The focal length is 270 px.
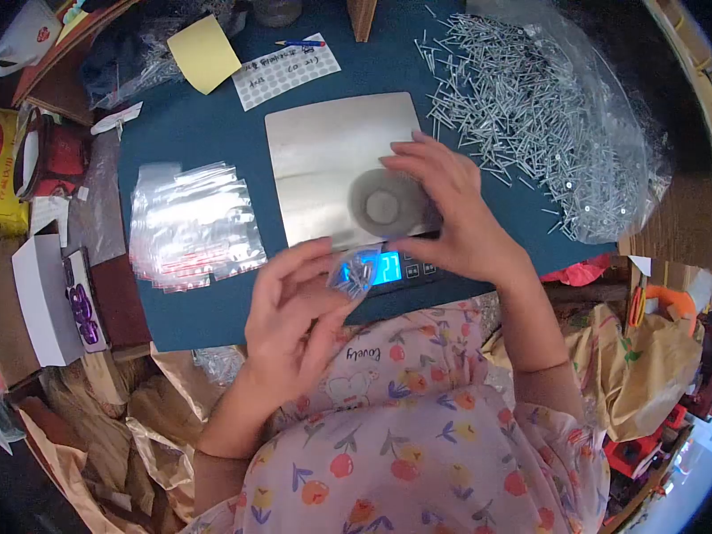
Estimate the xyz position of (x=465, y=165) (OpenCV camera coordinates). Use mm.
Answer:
(100, -92, 224)

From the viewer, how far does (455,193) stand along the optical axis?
20.0cm

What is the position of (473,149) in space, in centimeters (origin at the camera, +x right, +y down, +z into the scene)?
(14.9, -14.8, 29.9)

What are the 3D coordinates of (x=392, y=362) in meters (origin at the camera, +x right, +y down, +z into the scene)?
(0.044, 0.116, 0.316)

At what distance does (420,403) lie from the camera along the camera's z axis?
0.790 feet

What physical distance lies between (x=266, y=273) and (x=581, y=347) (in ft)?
2.385

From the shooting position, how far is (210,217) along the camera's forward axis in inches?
11.05

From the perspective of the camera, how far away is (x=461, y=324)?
370 mm

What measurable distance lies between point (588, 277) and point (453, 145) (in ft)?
1.792

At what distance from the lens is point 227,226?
0.936 ft

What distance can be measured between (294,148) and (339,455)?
0.287 meters

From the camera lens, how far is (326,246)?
0.189 metres

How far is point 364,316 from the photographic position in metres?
0.354

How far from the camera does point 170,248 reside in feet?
0.902

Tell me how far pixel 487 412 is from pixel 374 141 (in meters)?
0.297

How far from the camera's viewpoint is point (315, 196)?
0.264m
